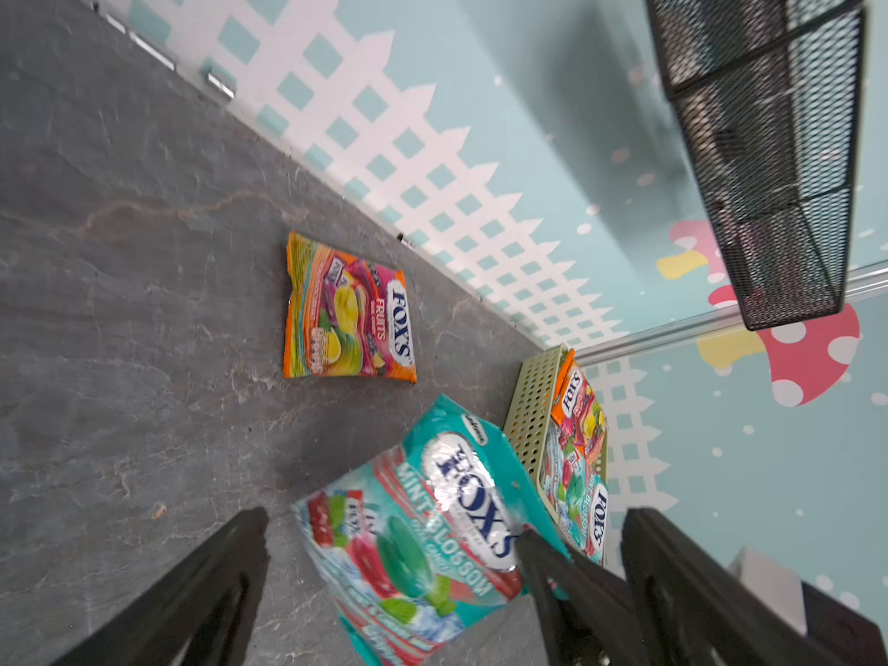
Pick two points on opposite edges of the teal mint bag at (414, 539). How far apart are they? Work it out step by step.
True size: about 15.4 cm
Endpoints: (331, 597), (521, 466)
Size in the image = sqrt((521 - 331)^2 + (597 - 466)^2) = 231 px
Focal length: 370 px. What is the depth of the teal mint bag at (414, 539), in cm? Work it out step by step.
Distance = focal length * true size / size in the image = 370 * 15.4 / 231 = 24.7 cm
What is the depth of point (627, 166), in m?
0.47
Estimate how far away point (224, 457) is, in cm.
27.9
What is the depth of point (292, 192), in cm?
40.1
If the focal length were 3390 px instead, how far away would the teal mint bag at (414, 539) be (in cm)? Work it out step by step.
Distance = focal length * true size / size in the image = 3390 * 15.4 / 231 = 226.0 cm
